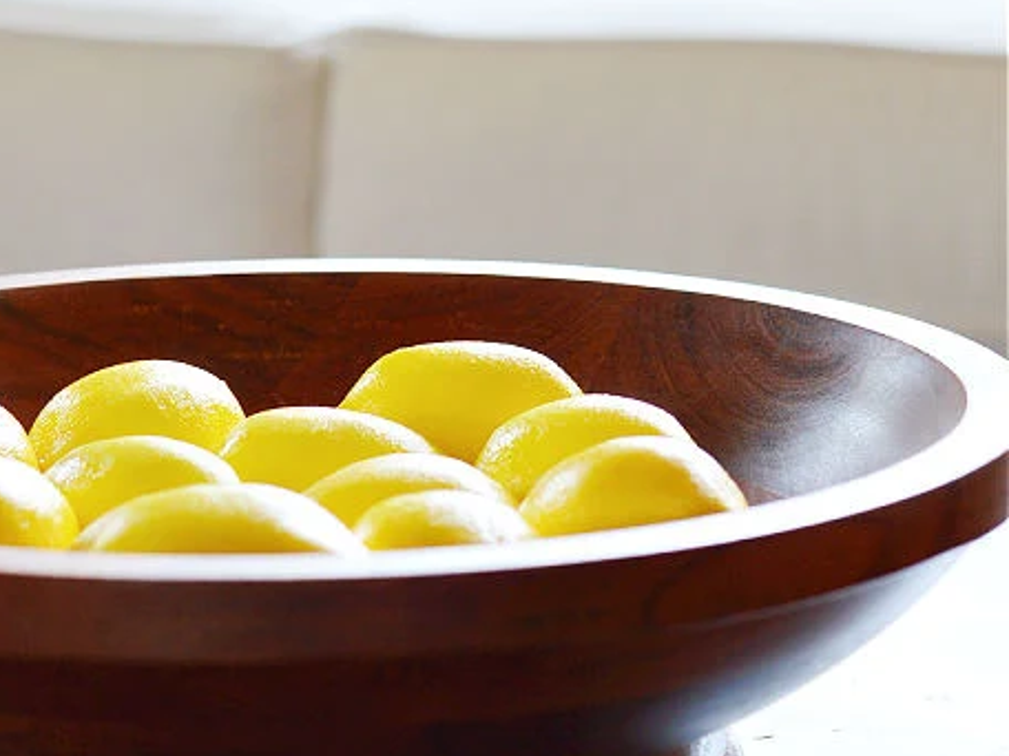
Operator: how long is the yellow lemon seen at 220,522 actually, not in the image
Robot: around 3.0 inches
